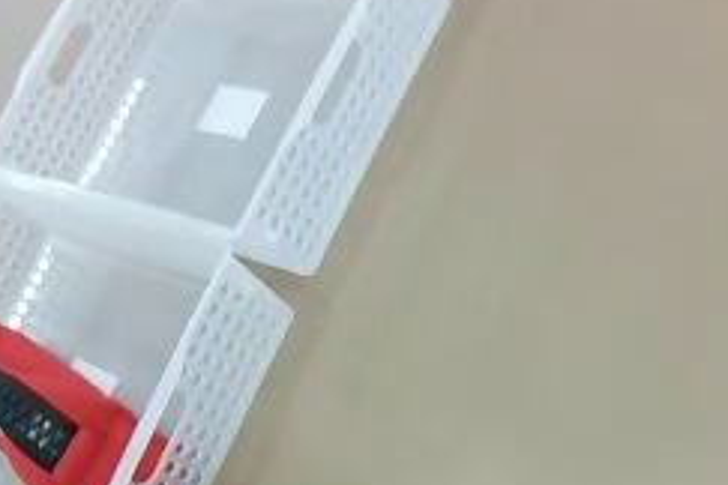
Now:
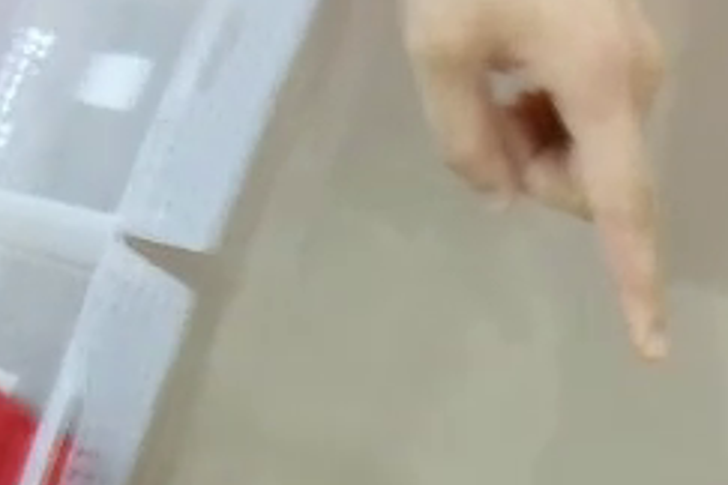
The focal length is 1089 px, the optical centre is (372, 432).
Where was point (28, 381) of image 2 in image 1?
[129, 381]
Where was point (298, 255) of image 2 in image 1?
[396, 284]
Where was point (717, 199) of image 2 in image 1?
out of view
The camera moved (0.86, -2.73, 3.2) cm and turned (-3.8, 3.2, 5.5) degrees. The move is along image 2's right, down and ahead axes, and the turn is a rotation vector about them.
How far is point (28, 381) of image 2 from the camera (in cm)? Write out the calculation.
Same point in image 1: (129, 381)
Lens distortion: too large to triangulate
Estimated depth ≈ 61.7 cm
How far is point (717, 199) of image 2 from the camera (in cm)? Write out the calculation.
Same point in image 1: out of view, so can't triangulate
Estimated depth ≈ 42.8 cm
